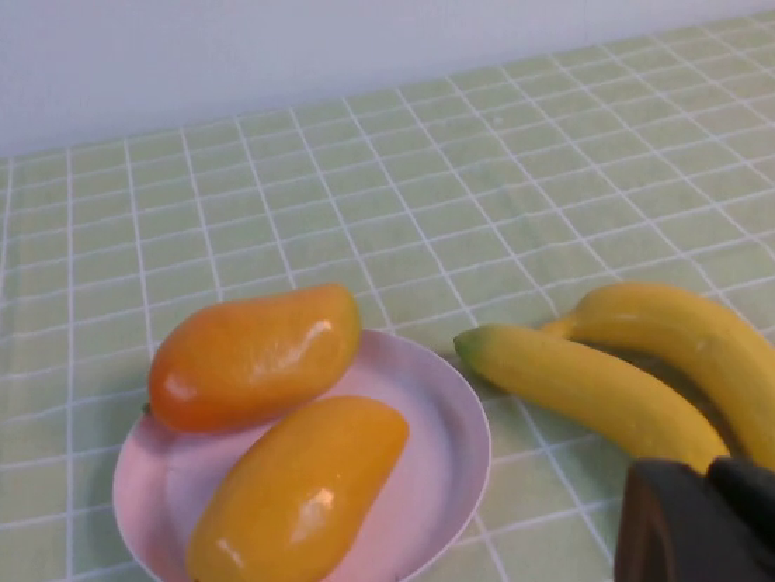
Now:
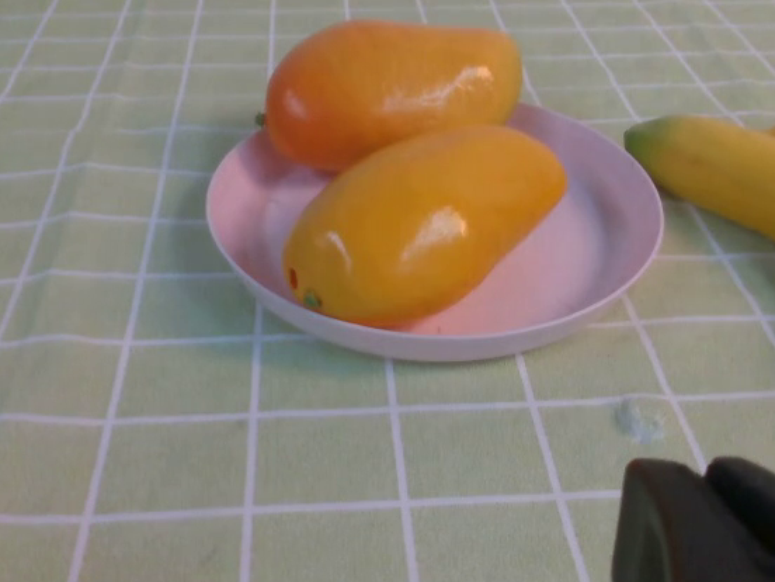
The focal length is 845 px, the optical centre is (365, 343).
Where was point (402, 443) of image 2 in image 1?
out of view
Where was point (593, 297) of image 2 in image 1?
[447, 519]
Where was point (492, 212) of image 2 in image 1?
[348, 488]
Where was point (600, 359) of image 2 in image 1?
[460, 581]
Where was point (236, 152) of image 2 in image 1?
[131, 436]
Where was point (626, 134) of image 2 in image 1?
[455, 341]
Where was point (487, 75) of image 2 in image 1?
[329, 328]
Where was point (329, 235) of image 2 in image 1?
[221, 543]
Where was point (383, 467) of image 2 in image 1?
out of view
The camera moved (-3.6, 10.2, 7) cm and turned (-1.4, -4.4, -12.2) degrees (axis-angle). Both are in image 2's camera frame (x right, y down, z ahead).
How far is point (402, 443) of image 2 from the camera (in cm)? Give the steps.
Match in image 1: out of view, so can't triangulate
Depth by eye ≈ 28.2 cm
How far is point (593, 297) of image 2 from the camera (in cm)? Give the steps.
Match in image 1: (447, 519)
Lens distortion: small
Without the rotation = (447, 519) rotated by (1.4, 4.4, 12.2) degrees = (475, 519)
Parallax in y = 519 − 297 = 222 px
Pixels from centre = 519 − 343 = 176 px
Depth = (focal length × move down − pixels from centre × move ahead) ÷ parallax = (845 × 10.2 − 176 × 7) ÷ 222 = (8619 − 1232) ÷ 222 = 7387 ÷ 222 = 33.3 cm
